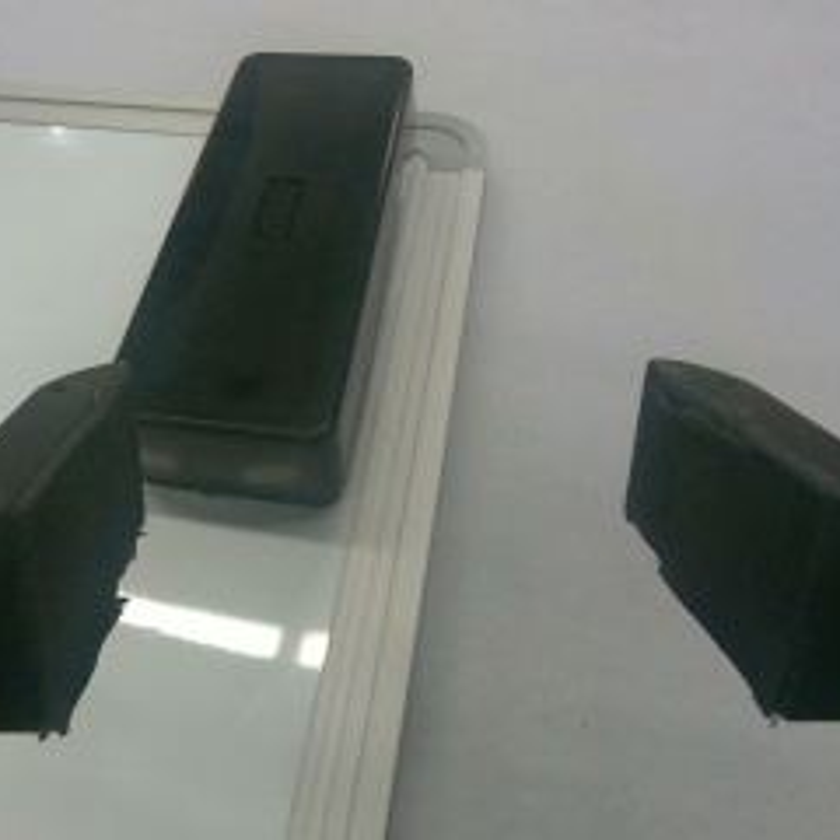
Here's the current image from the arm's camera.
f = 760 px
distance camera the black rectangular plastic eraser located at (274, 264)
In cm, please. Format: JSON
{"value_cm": 17.3}

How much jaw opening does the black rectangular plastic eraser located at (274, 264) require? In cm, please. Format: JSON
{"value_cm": 5.0}

